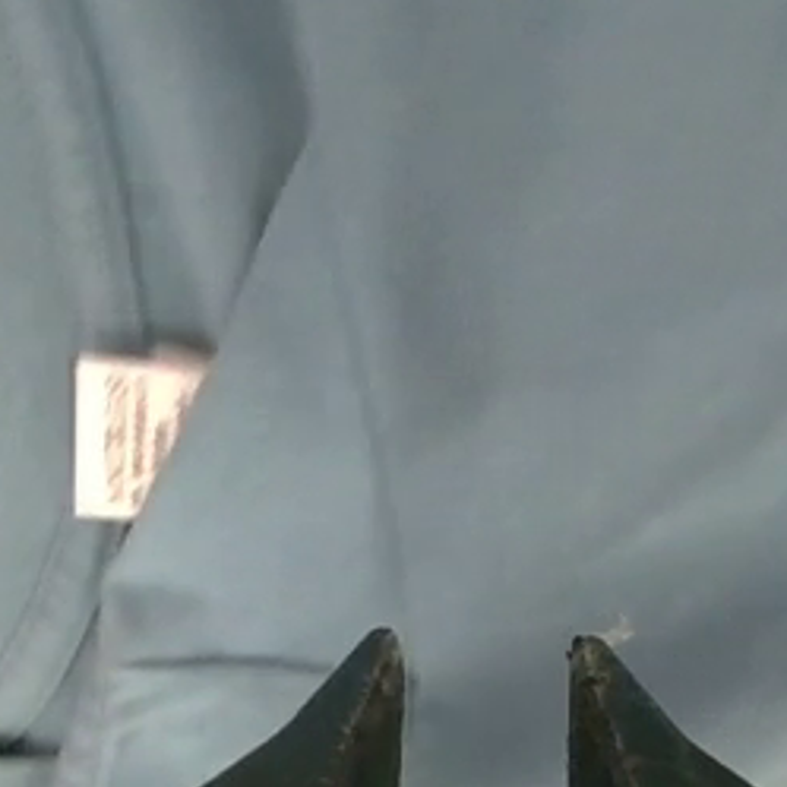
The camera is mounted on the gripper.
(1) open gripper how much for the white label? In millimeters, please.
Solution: 15 millimeters
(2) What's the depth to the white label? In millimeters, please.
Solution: 182 millimeters
